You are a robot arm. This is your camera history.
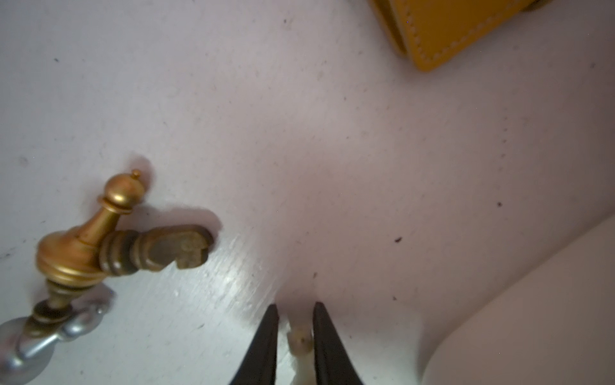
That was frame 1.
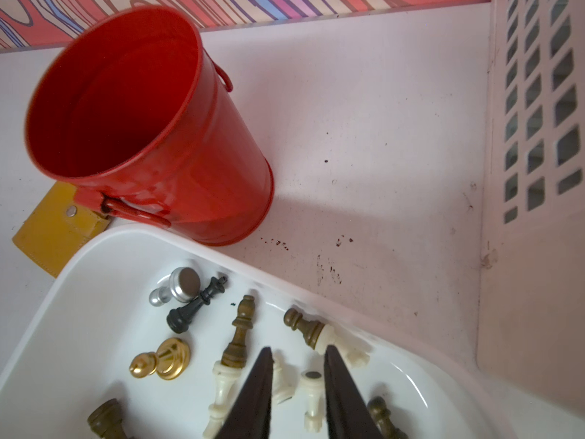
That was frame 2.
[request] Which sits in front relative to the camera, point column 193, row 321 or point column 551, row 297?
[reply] point column 551, row 297
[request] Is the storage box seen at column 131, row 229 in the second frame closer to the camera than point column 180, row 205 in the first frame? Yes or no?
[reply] no
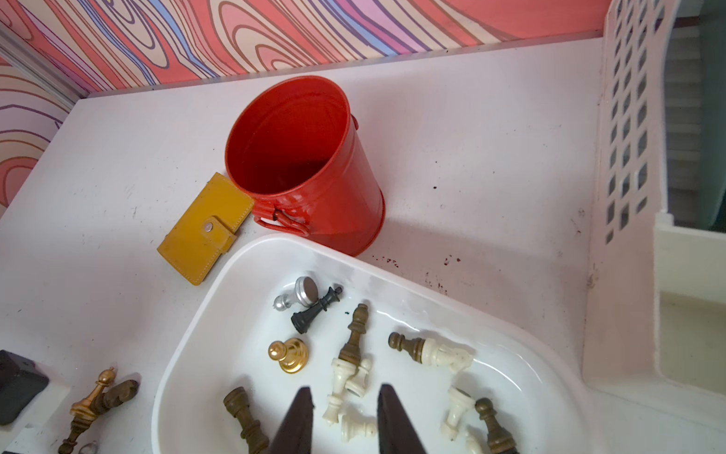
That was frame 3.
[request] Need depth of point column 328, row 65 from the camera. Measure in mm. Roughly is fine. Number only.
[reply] 433
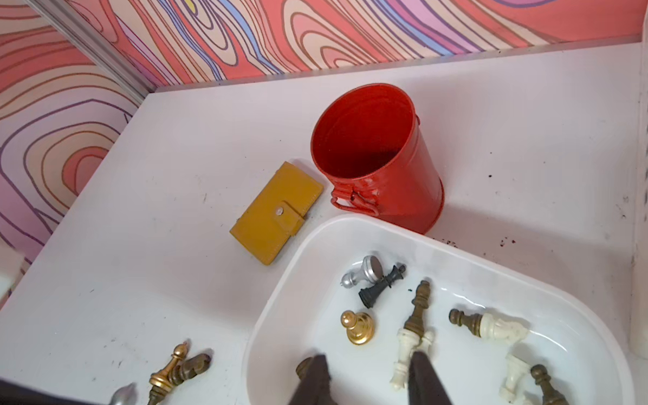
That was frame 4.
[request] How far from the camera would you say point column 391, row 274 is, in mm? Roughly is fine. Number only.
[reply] 344
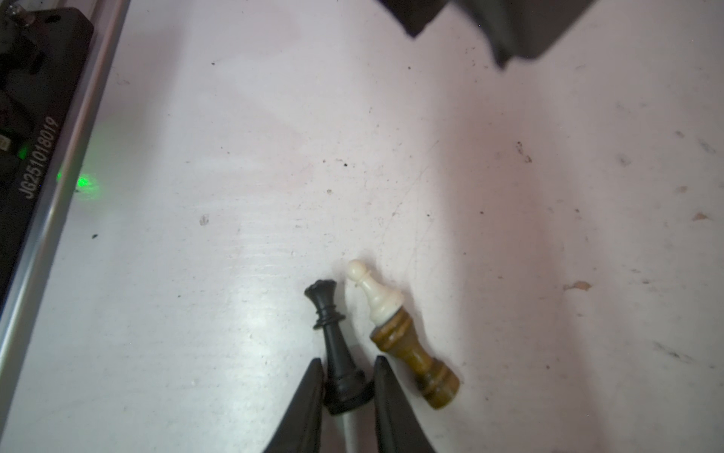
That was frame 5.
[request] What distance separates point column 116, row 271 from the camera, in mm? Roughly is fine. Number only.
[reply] 118
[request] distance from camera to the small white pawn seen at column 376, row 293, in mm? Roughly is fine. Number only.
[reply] 99
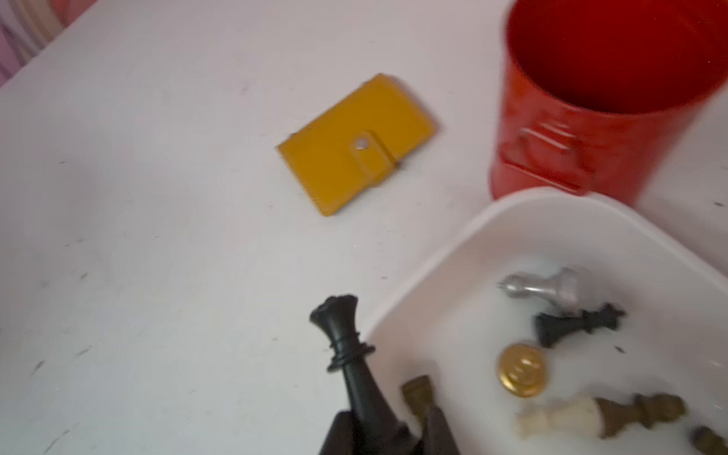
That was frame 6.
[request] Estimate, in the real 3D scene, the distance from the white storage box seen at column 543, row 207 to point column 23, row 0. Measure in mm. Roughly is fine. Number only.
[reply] 661
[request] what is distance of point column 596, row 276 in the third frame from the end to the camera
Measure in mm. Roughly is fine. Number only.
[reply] 269
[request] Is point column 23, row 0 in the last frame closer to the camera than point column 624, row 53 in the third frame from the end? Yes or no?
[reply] no
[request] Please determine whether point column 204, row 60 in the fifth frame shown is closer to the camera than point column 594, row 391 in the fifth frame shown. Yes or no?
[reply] no
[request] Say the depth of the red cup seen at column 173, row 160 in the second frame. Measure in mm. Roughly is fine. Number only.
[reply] 118
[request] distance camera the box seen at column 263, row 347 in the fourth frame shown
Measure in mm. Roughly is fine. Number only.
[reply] 328
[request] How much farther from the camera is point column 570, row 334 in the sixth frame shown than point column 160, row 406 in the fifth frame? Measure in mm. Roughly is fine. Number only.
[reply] 111
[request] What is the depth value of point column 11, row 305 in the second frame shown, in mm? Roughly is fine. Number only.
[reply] 242
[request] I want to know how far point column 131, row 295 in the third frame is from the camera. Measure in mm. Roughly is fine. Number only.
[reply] 344
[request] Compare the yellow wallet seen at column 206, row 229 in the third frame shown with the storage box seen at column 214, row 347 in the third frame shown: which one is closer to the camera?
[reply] storage box
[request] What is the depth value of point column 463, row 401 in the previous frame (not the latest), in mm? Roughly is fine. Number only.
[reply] 94
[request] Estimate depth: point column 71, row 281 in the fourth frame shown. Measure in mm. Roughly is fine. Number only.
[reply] 589
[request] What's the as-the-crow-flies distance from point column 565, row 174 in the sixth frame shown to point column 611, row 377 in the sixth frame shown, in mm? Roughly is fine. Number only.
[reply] 109
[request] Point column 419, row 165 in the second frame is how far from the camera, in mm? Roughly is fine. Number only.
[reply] 195
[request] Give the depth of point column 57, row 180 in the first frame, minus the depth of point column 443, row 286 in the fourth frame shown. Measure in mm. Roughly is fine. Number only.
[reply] -228
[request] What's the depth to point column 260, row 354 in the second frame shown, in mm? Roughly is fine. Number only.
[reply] 89
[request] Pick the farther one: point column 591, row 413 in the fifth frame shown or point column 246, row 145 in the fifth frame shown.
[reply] point column 246, row 145 in the fifth frame shown
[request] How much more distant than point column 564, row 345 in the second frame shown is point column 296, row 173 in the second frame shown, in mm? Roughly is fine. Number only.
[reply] 129
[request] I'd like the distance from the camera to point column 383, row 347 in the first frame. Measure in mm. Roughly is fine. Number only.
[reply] 100
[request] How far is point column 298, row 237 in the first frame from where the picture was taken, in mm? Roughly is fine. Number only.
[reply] 93
